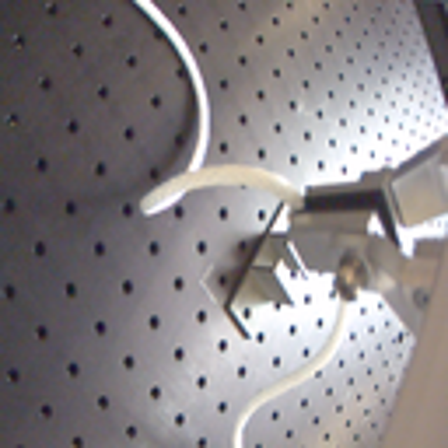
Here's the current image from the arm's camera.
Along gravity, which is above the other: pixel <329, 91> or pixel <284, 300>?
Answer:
pixel <284, 300>
